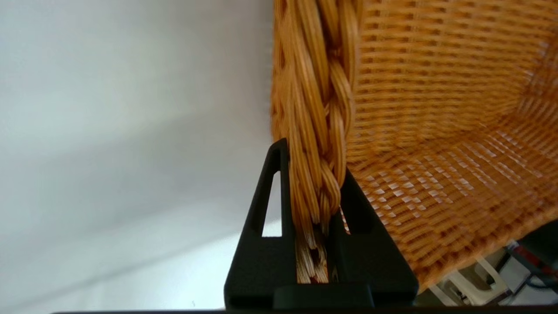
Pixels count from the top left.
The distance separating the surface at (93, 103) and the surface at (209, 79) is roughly 6 centimeters.
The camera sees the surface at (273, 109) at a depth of 17 centimeters.
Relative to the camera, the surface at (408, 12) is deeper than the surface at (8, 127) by 3 centimeters.
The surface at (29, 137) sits 13 centimeters from the camera.
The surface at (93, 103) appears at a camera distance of 14 centimeters.
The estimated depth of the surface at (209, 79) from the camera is 15 centimeters.
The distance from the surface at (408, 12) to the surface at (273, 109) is 10 centimeters.
